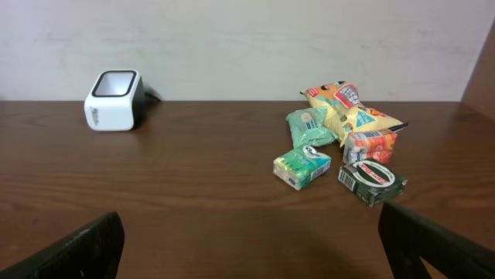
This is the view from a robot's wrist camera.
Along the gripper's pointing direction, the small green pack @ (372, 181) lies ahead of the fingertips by 8 in.
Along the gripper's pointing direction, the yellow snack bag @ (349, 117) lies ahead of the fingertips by 13 in.
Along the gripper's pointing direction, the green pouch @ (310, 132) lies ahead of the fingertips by 12 in.
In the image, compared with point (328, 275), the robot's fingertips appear higher.
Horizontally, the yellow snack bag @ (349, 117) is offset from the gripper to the right.
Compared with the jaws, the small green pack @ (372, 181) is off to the right.
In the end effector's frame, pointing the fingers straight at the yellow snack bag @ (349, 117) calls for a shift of 7 in to the right and 3 in down.
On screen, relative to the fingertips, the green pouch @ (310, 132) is higher.
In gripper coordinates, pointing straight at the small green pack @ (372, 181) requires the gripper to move down.
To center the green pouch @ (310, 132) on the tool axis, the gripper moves 4 in to the right and 4 in down.
